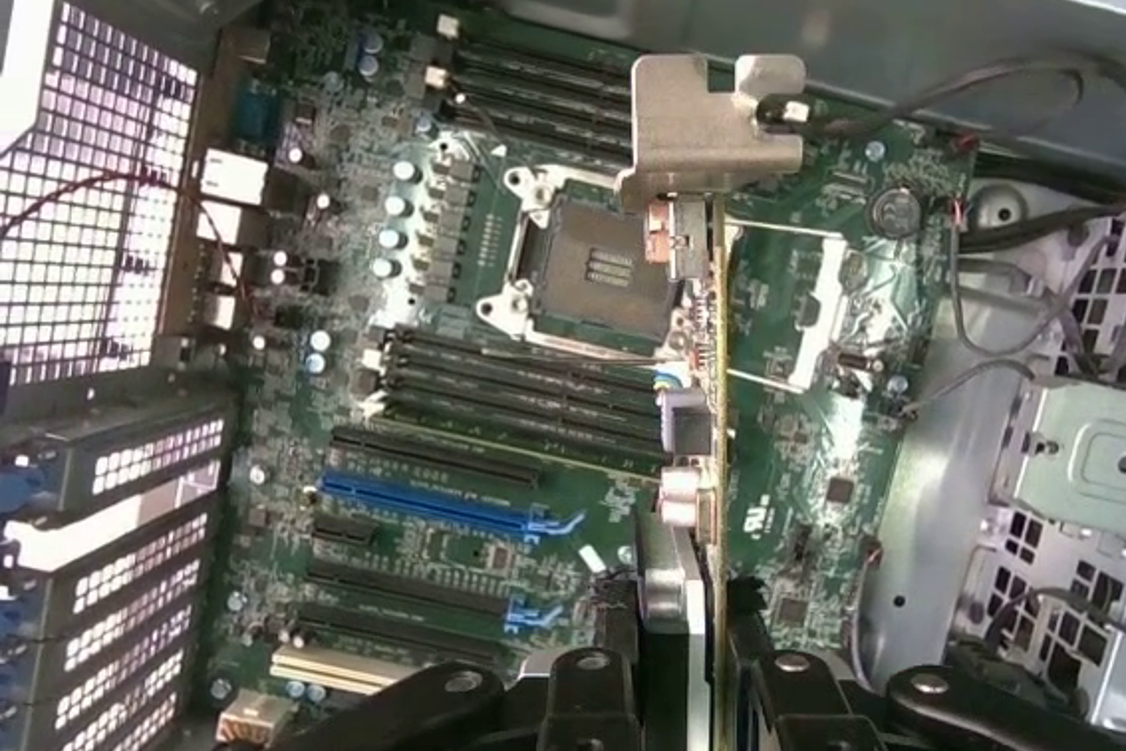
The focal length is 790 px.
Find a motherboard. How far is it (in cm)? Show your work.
Pixel: (461, 344)
Opposite edges: (240, 322), (891, 479)
Apparent size = √((891 - 240)² + (479 - 322)²) = 670 px
Physical size ≈ 28.8 cm
Depth = focal length · physical size / apparent size = 790 · 28.8 / 670 = 34.0 cm
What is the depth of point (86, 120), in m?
0.233
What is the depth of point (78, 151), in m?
0.233
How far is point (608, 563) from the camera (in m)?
0.347
